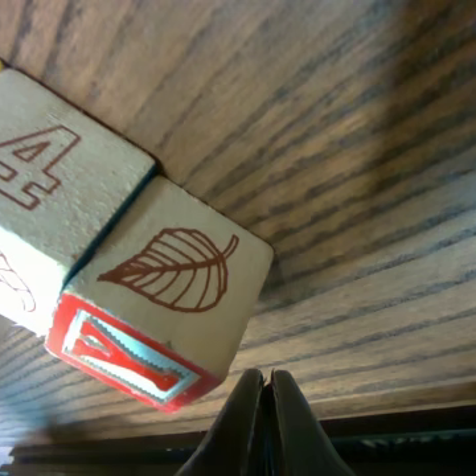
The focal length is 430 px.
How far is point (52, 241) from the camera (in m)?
0.065
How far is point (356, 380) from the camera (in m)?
0.118
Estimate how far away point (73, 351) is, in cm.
7.6
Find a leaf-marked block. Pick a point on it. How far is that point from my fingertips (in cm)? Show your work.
Where the fingertips would meet: pixel (263, 393), depth ≈ 9.5 cm
Leaf-marked block: pixel (155, 308), depth ≈ 7.0 cm
Ahead = object depth - fingertip depth = 7.0 - 9.5 = -2.5 cm
Right of the fingertips ≈ -1.8 cm
Down from the fingertips ≈ -2.3 cm
Distance = √(ahead² + right² + down²) = √((-2.5)² + (-1.8)² + (-2.3)²) = 3.8 cm
